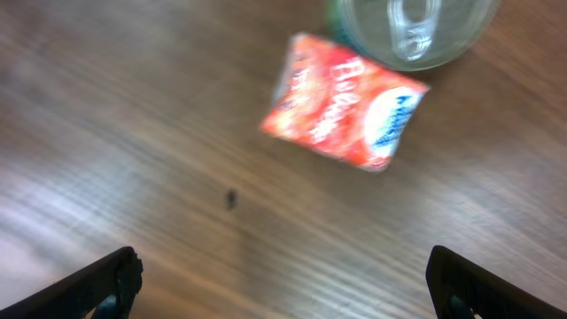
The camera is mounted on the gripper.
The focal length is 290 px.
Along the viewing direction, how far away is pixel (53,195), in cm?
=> 17.5
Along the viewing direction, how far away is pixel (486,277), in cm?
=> 7.0
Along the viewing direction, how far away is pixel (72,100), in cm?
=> 16.2
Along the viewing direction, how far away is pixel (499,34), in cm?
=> 17.1
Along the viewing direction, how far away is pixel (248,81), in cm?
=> 16.7
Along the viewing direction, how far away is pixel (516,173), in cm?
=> 19.5
